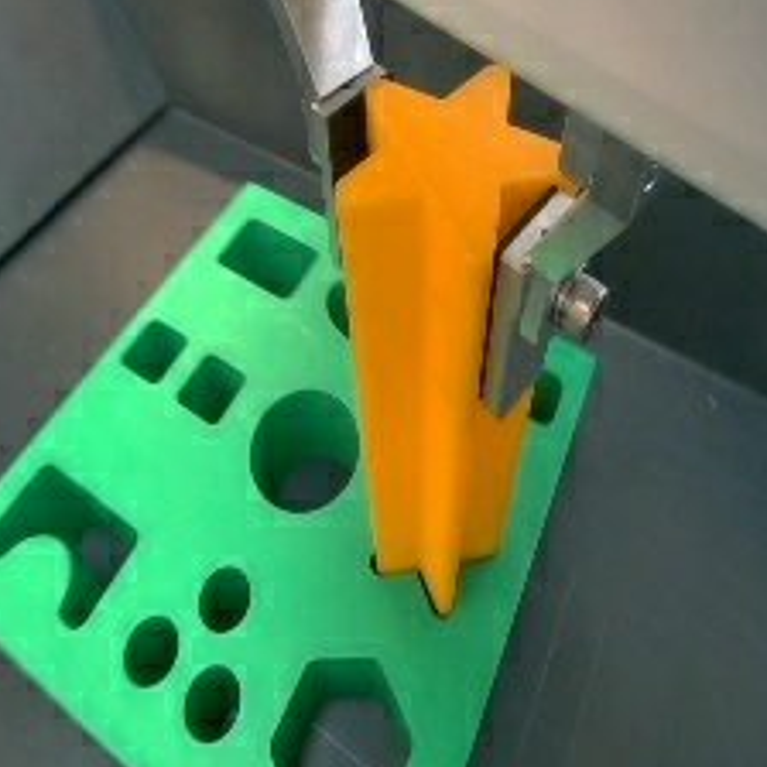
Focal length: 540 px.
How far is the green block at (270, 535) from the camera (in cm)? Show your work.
Real size ≈ 23.0 cm
Edge pixels: (48, 422), (499, 653)
Apparent size = √((499 - 48)² + (653 - 422)²) = 507 px
Distance from the camera = focal length · real size / apparent size = 540 · 23.0 / 507 = 24.5 cm
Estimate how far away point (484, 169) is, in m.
0.123
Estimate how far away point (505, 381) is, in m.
0.130
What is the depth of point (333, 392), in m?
0.273
